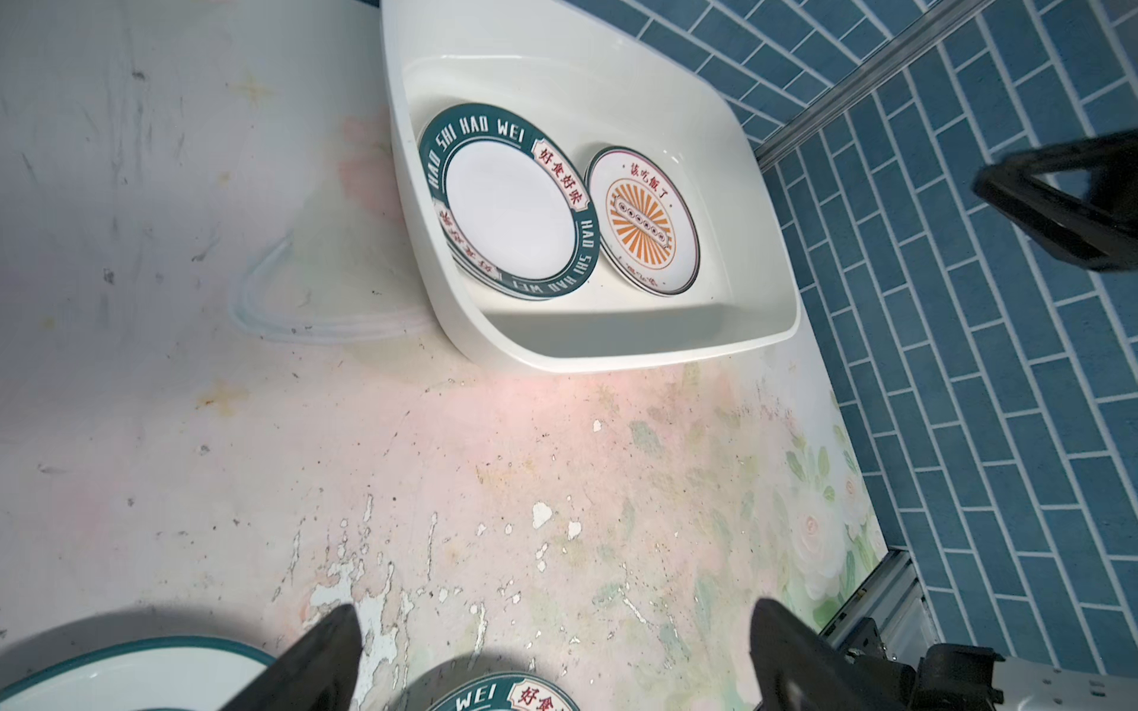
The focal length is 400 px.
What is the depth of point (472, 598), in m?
0.286
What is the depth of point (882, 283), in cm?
67.3
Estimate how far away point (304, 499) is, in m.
0.249
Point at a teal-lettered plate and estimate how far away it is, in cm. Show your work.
Pixel: (515, 213)
Opposite edges: (470, 103), (552, 297)
Size in pixels = sqrt((552 - 470)^2 + (297 - 103)^2) = 211 px
Actual size: about 17.7 cm
Depth = focal length * actual size / size in pixels = 400 * 17.7 / 211 = 33.6 cm
